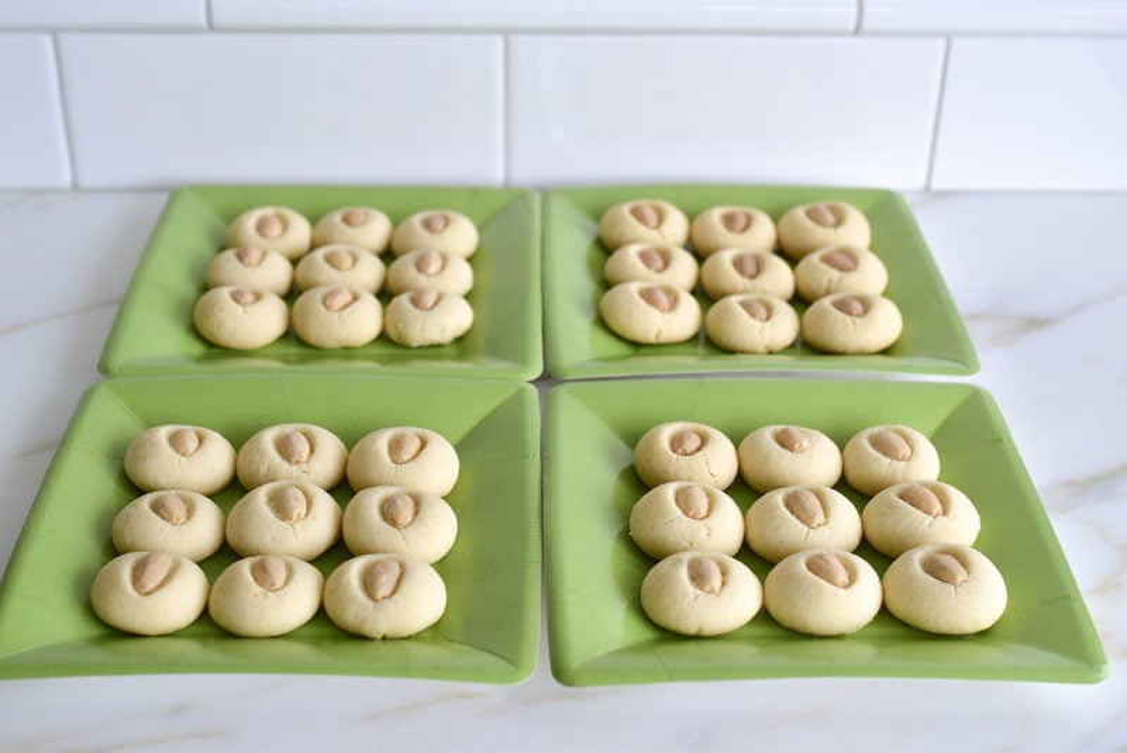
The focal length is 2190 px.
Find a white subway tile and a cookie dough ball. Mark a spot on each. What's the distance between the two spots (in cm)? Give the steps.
White subway tile: pixel (283, 110), depth ≈ 78.8 cm
Cookie dough ball: pixel (945, 589), depth ≈ 61.4 cm
Gap in the image plane ≈ 25.9 cm
Depth gap = 78.8 − 61.4 = 17.4 cm
Total distance = √(gap in the image plane² + depth gap²) = √(25.9² + 17.4²) = 31.2 cm
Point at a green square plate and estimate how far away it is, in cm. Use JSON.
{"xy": [764, 645], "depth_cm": 60.8}
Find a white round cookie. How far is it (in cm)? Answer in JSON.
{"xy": [385, 596], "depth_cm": 61.1}
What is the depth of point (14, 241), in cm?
77.7
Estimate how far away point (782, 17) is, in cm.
76.5
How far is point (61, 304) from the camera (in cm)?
74.5
